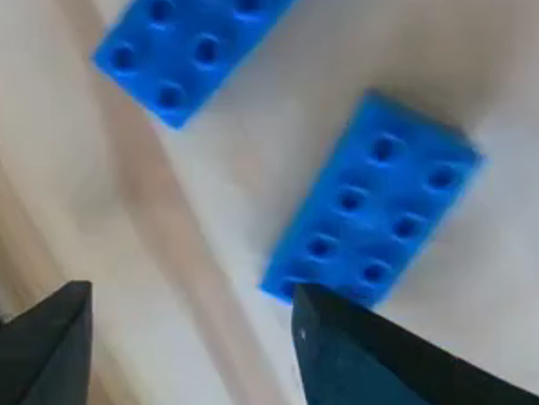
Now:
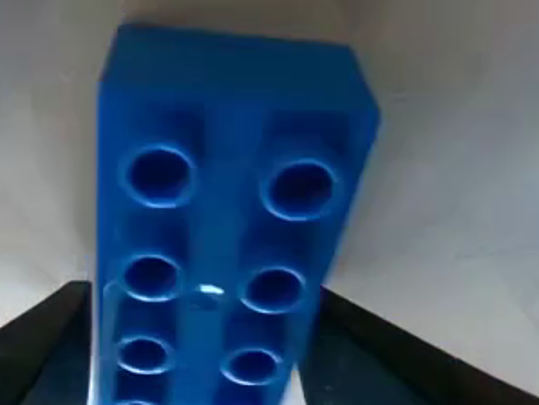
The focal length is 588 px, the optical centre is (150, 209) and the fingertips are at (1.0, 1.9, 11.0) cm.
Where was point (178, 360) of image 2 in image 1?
[336, 257]
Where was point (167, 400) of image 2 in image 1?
[315, 280]
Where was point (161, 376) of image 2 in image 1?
[321, 265]
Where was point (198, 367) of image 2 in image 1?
[343, 264]
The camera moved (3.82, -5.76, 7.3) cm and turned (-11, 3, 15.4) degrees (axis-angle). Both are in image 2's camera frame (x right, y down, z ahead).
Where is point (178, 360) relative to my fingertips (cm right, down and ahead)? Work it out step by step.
In image 1: (336, 257)
Lens distortion: small
With the camera's turn undone = (336, 257) rotated by (11, -3, -15.4) degrees = (296, 98)
Parallax in y = 98 - 360 = -262 px
Pixels from centre = 98 - 209 = -111 px
Depth = (focal length * move down - pixels from centre * move ahead) / parallax = (588 * (-5.76) - (-111) * 7.3) / (-262) = (-3386.88 - (-810.3)) / (-262) = -2576.58 / (-262) = 9.8 cm
Right of the camera = (x - centre x) * depth / focal length = (178 - 150) * 9.8 / 588 = 0.5 cm
Down from the camera = (y - centre y) * depth / focal length = (360 - 209) * 9.8 / 588 = 2.5 cm
From the fingertips = (right, down, depth) - fingertips = (0.5, 2.5, 9.8) - (1.0, 1.9, 11.0) = (-0.5, 0.6, -1.2) cm
Between the fingers? yes
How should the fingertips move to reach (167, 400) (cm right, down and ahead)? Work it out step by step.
In image 1: (315, 280)
Lens distortion: small
With the camera's turn undone = (315, 280) rotated by (11, -3, -15.4) degrees = (281, 126)
Parallax in y = 126 - 400 = -274 px
Pixels from centre = 126 - 209 = -83 px
Depth = (focal length * move down - pixels from centre * move ahead) / parallax = (588 * (-5.76) - (-83) * 7.3) / (-274) = (-3386.88 - (-605.9)) / (-274) = -2780.98 / (-274) = 10.1 cm
Right of the camera = (x - centre x) * depth / focal length = (167 - 150) * 10.1 / 588 = 0.3 cm
Down from the camera = (y - centre y) * depth / focal length = (400 - 209) * 10.1 / 588 = 3.3 cm
From the fingertips = (right, down, depth) - fingertips = (0.3, 3.3, 10.1) - (1.0, 1.9, 11.0) = (-0.7, 1.4, -0.9) cm
Between the fingers? maybe
